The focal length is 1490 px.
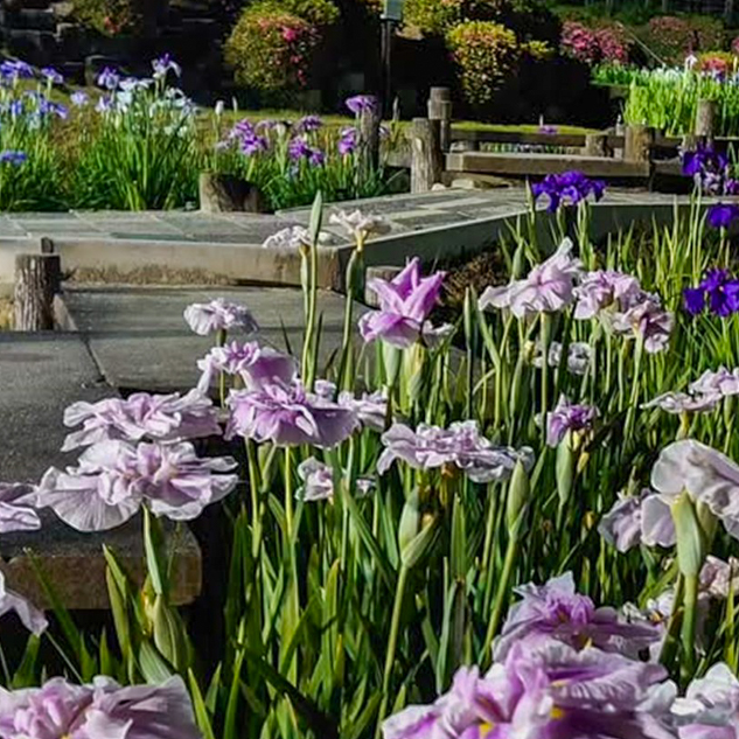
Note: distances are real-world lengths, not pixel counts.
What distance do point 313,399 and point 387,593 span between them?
0.35m

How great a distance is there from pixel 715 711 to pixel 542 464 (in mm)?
994

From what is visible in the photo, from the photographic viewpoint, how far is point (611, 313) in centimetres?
198

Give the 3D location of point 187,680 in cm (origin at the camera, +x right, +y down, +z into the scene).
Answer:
(-13, 23, 109)

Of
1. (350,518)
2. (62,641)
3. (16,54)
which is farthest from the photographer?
(16,54)

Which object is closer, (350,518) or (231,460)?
(231,460)

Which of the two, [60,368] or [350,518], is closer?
[350,518]

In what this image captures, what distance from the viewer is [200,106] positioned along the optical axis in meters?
15.1

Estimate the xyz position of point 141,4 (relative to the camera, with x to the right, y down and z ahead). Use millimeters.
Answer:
(-2412, -3875, 16171)

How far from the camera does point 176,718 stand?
0.68 metres

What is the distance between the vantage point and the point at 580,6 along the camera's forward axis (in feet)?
98.3

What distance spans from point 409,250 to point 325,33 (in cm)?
1198

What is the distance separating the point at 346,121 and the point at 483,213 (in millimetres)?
8793

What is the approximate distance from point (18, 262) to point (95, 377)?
1304mm

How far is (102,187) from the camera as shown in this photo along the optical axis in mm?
7128

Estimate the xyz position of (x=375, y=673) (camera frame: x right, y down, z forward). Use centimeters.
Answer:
(1, 29, 144)

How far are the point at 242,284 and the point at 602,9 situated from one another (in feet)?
82.9

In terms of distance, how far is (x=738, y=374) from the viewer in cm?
162

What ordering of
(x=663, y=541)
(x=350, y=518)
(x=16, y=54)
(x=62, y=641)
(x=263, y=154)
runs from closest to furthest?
(x=663, y=541) → (x=350, y=518) → (x=62, y=641) → (x=263, y=154) → (x=16, y=54)

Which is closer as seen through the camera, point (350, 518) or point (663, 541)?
point (663, 541)

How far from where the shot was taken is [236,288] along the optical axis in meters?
4.73

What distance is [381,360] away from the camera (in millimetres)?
2027

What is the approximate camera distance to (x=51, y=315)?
414cm
